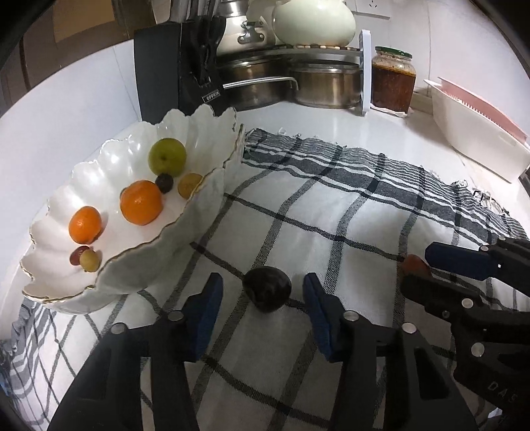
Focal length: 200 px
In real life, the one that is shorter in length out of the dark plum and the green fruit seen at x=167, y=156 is the dark plum.
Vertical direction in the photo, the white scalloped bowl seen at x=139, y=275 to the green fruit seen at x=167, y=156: up.
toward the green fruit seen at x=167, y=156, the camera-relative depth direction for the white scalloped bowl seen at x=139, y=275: farther
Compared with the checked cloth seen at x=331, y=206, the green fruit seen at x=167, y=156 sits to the left in the photo.
